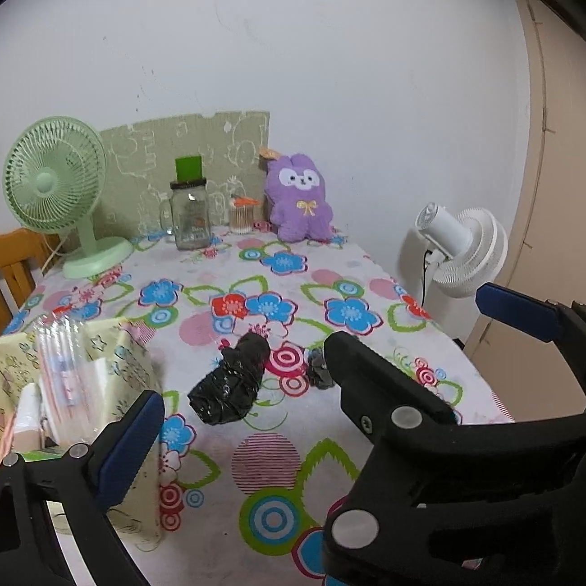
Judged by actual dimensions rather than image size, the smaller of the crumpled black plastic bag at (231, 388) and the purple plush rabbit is the crumpled black plastic bag.
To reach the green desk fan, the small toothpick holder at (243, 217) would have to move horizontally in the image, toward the left.
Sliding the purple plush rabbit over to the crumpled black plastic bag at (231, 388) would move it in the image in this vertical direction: down.
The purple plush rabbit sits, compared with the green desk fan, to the right in the photo.
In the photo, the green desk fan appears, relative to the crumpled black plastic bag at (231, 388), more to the left.
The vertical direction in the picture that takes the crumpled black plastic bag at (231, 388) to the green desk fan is up.
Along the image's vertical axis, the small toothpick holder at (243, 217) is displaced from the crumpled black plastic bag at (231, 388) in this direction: up.
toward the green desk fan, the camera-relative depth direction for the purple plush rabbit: closer
